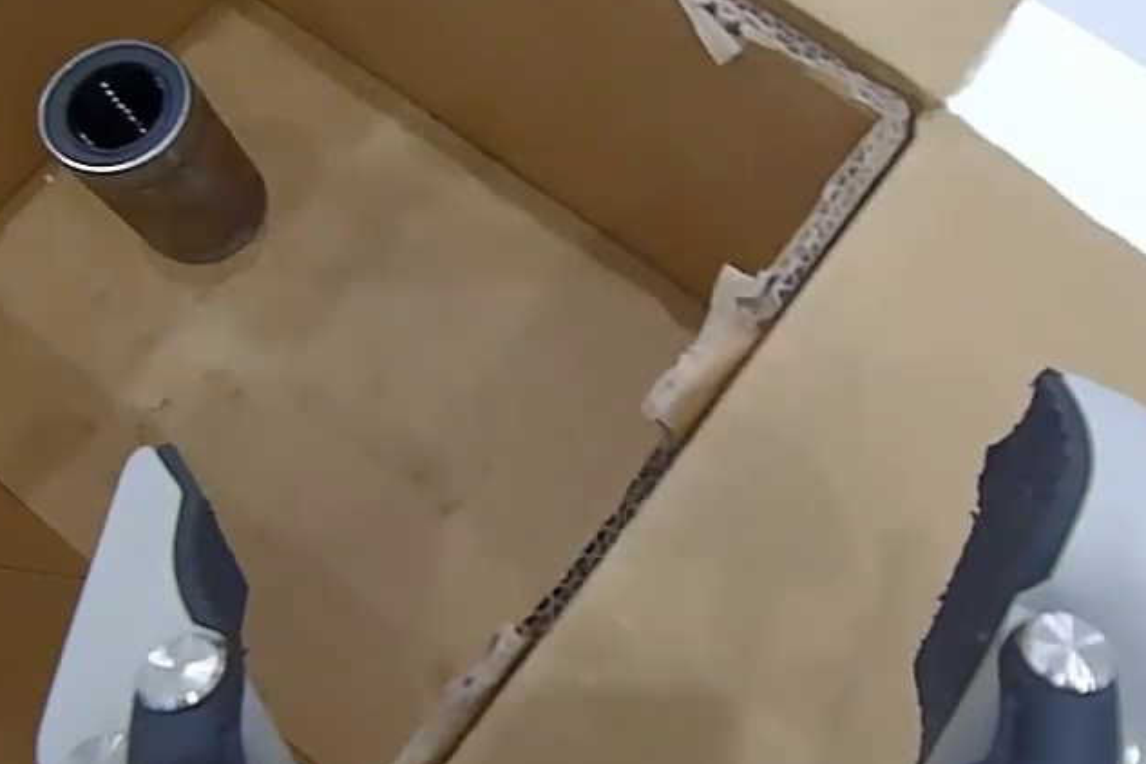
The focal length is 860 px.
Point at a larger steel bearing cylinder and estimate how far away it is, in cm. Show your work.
Position in the image: (127, 120)
Opposite edges: (107, 203), (207, 103)
Size in pixels = √((207 − 107)² + (203 − 103)²) = 141 px
Real size ≈ 4.7 cm
Distance = focal length × real size / size in pixels = 860 × 4.7 / 141 = 28.7 cm
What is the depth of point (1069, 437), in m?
0.09
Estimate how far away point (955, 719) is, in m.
0.08
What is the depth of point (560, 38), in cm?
24.8
